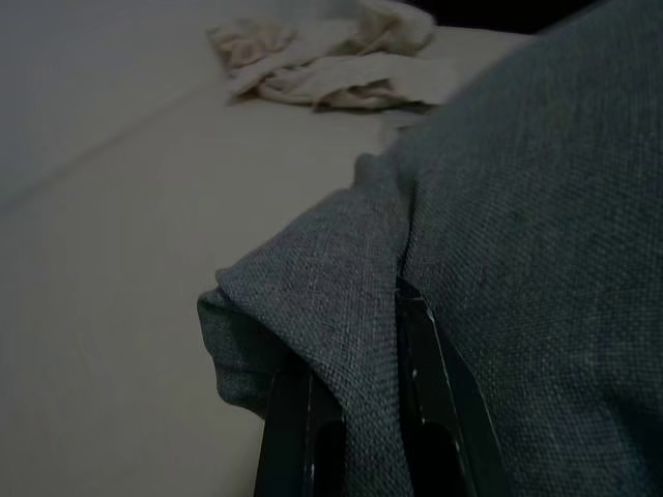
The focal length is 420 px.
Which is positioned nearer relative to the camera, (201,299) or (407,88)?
(201,299)

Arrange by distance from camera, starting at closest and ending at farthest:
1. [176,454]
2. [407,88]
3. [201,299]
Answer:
[201,299], [176,454], [407,88]

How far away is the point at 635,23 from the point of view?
9.8 centimetres

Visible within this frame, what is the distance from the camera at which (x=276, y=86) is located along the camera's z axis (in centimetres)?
76.9

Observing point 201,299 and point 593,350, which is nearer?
point 593,350

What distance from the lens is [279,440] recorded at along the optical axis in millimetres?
62

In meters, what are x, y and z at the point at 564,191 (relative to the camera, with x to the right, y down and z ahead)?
(0.047, -0.012, 0.087)

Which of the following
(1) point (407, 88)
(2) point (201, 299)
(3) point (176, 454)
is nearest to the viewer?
(2) point (201, 299)

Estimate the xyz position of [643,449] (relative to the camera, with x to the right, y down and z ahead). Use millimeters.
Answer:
(49, 32, 67)

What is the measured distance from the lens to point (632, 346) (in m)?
0.068

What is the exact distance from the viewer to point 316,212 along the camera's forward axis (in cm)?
10.3

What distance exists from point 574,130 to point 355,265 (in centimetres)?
5.7

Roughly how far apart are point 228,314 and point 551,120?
8.6 cm

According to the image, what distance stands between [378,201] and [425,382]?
2.02 inches

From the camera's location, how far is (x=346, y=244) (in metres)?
0.090

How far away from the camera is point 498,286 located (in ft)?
0.282

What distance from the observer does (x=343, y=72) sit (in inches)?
28.43

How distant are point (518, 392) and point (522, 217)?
36mm

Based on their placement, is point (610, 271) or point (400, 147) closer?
point (610, 271)

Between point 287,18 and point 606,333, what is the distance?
1.026 m

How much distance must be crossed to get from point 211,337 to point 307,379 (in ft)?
0.113

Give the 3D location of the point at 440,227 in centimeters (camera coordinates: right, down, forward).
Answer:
(2.5, -0.5, 10.3)

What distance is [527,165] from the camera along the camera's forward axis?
9.6cm
